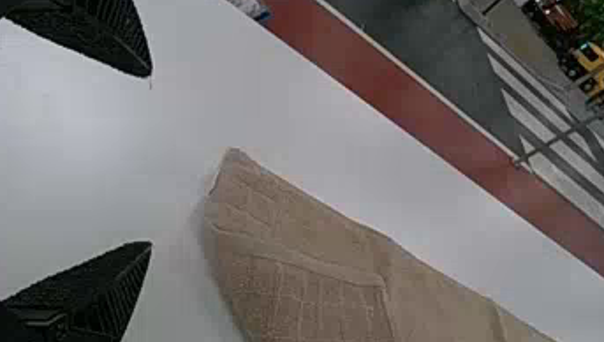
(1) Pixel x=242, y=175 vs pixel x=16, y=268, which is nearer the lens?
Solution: pixel x=16, y=268
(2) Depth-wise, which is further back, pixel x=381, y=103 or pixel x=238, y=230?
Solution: pixel x=381, y=103
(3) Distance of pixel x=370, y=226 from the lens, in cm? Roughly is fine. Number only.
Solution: 46
